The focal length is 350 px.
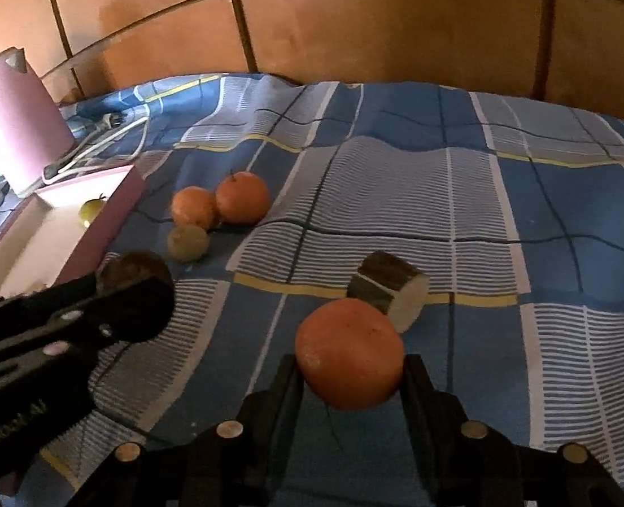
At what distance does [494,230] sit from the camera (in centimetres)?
20.3

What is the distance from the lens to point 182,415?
14.7cm

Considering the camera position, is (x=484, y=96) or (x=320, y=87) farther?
(x=320, y=87)

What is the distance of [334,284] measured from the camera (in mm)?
198

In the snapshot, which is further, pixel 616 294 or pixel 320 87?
pixel 320 87

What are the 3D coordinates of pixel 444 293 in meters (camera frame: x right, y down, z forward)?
(0.072, 0.021, 0.178)

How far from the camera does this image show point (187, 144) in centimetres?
36.3

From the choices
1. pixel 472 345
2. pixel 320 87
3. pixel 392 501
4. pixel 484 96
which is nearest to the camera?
pixel 392 501

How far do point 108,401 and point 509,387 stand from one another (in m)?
0.199

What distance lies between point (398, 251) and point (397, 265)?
1.91 inches

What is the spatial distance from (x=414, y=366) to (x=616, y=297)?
0.155 metres

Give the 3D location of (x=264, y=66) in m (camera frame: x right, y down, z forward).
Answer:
(-0.073, -0.263, 0.438)

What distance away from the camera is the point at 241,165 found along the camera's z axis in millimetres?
297

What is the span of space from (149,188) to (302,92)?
20.7 centimetres

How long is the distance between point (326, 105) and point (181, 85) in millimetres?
254

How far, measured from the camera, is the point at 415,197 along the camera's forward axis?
236 millimetres

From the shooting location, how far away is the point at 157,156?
1.183 ft

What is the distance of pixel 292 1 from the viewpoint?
36.1 centimetres

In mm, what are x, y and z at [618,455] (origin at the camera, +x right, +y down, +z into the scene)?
(132, 88, 87)

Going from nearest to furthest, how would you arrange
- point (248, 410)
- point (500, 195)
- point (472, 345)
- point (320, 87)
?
point (248, 410)
point (472, 345)
point (500, 195)
point (320, 87)

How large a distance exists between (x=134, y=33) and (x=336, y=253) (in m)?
0.516

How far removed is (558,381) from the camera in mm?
126
